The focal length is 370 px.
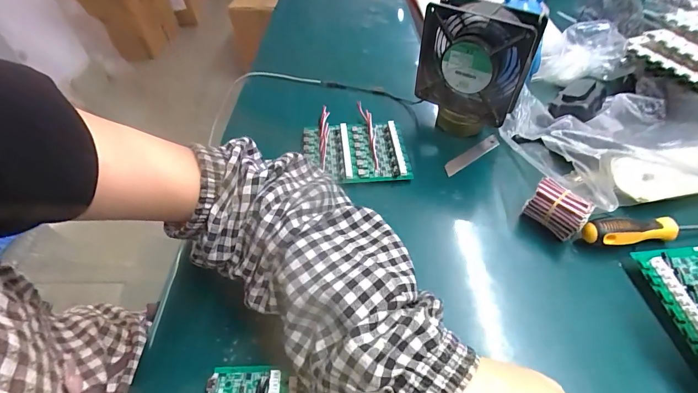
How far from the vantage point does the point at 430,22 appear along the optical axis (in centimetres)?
42.1

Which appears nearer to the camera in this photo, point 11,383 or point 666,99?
point 11,383

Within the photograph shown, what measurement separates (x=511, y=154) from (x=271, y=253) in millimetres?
350

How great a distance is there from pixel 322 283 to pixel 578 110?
38.2 centimetres

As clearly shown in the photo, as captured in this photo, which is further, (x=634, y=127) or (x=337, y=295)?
(x=634, y=127)

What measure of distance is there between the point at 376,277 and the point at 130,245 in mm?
1142

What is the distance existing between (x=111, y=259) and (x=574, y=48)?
129.5 centimetres

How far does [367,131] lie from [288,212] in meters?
0.235

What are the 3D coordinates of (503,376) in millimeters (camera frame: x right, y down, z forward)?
(90, 105, 213)

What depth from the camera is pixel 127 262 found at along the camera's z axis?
1151 millimetres

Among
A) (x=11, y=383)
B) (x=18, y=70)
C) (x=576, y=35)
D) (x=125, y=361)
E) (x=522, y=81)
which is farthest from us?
(x=576, y=35)

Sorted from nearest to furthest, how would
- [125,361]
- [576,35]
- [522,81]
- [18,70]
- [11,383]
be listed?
1. [11,383]
2. [18,70]
3. [125,361]
4. [522,81]
5. [576,35]

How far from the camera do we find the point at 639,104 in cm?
46.1

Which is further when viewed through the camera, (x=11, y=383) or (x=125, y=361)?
(x=125, y=361)

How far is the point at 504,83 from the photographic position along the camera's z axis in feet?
1.414

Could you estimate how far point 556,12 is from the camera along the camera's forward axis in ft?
2.278

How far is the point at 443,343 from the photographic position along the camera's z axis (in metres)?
0.216

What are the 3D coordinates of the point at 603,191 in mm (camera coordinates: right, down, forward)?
(241, -4, 346)

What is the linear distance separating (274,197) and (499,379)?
0.191m

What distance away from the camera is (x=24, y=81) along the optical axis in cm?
20.7

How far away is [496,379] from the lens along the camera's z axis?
8.23 inches

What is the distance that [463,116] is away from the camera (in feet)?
1.500

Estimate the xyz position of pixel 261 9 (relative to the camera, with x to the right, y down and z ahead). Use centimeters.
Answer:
(-39.6, -84.3, 164.6)
